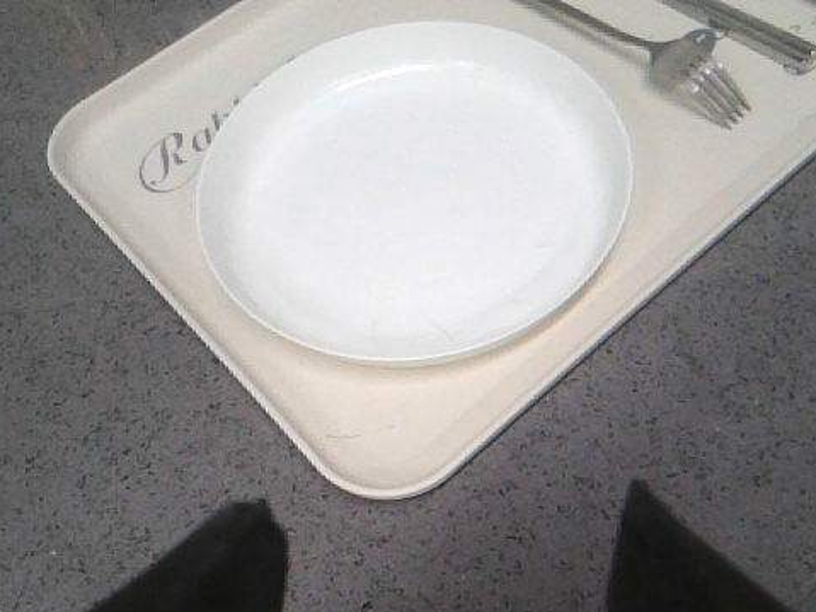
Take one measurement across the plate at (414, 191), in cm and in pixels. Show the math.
Real size ≈ 18.2 cm
Edge pixels: (198, 193), (629, 193)
Apparent size = 629 − 198 = 431 px
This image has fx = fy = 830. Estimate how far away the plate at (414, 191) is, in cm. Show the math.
Depth = focal length × real size / apparent size = 830 × 18.2 / 431 = 35.0 cm
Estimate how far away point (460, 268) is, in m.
0.348
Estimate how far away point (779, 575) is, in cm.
27.8
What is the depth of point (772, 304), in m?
0.328
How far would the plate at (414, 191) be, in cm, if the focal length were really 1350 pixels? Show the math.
Depth = focal length × real size / apparent size = 1350 × 18.2 / 431 = 57.0 cm
